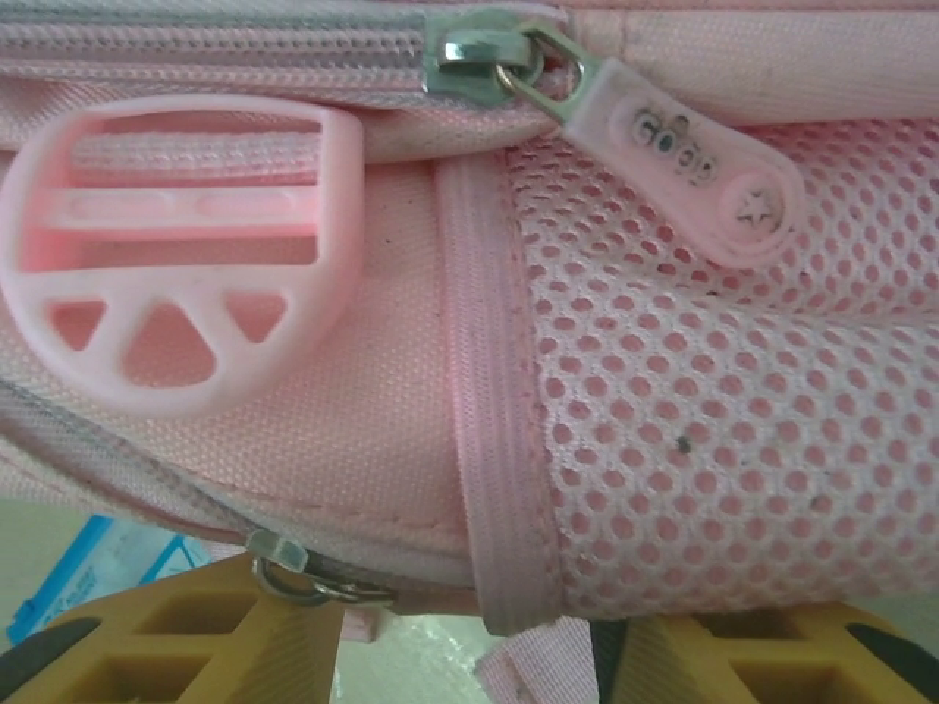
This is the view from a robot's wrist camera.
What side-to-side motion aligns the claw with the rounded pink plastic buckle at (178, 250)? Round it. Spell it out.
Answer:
left three centimetres
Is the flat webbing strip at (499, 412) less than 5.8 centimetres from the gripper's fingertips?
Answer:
yes
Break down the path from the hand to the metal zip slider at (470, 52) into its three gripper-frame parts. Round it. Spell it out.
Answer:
left zero centimetres, then up seven centimetres, then forward one centimetre
